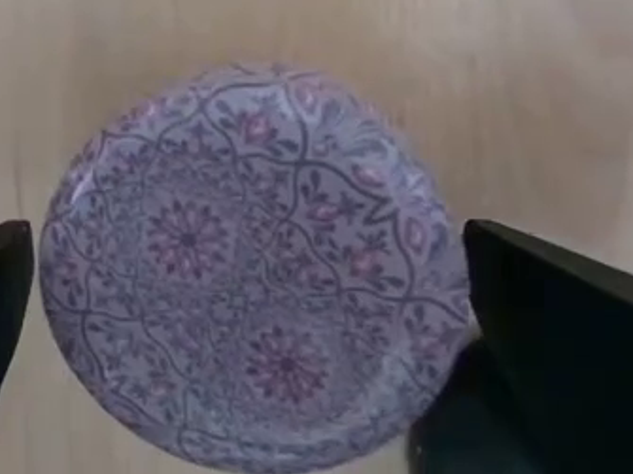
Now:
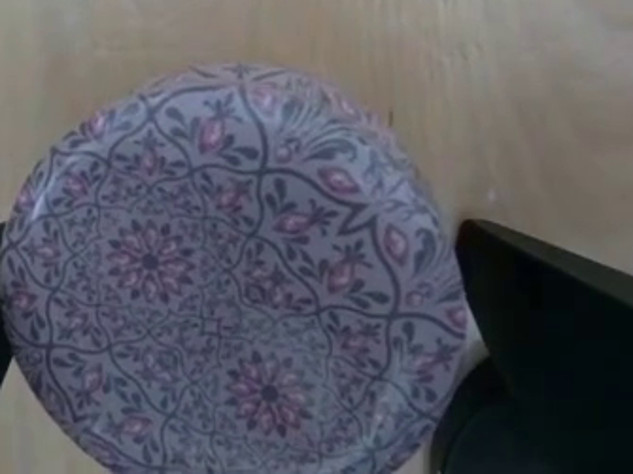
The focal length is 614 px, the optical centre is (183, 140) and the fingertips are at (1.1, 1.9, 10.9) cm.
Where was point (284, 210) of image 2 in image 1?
[316, 199]
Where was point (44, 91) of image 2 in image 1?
[74, 75]
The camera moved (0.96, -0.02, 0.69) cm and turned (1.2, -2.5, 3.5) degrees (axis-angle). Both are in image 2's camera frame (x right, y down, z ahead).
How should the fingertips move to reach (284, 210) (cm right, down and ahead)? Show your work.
Match in image 1: (316, 199)
Lens distortion: small
With the camera's turn undone = (316, 199) rotated by (-1.2, 2.5, -3.5) degrees = (348, 204)
Shift in x = 348 - 284 = 64 px
Pixels from centre = 348 - 183 = 165 px
Depth = (focal length * move right - pixels from centre * move ahead) / shift = (614 * 0.96 - 165 * 0.69) / 64 = (589.44 - 113.85) / 64 = 475.59 / 64 = 7.4 cm
Right of the camera = (x - centre x) * depth / focal length = (284 - 183) * 7.4 / 614 = 1.2 cm
Down from the camera = (y - centre y) * depth / focal length = (210 - 140) * 7.4 / 614 = 0.8 cm
Offset = (right, down, depth) - fingertips = (1.2, 0.8, 7.4) - (1.1, 1.9, 10.9) = (0.1, -1.1, -3.5) cm
Between the fingers? no
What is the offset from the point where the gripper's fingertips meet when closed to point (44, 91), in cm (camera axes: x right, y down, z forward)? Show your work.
Match in image 1: (74, 75)
Lens distortion: small
With the camera's turn undone = (74, 75) rotated by (-1.2, 2.5, -3.5) degrees = (98, 94)
Shift in x = 98 - 44 = 54 px
Pixels from centre = 98 - 183 = -85 px
Depth = (focal length * move right - pixels from centre * move ahead) / shift = (614 * 0.96 - (-85) * 0.69) / 54 = (589.44 - (-58.65)) / 54 = 648.09 / 54 = 12.0 cm
Right of the camera = (x - centre x) * depth / focal length = (44 - 183) * 12.0 / 614 = -2.7 cm
Down from the camera = (y - centre y) * depth / focal length = (91 - 140) * 12.0 / 614 = -1.0 cm
Offset = (right, down, depth) - fingertips = (-2.7, -1.0, 12.0) - (1.1, 1.9, 10.9) = (-3.8, -2.9, 1.1) cm
Between the fingers? no
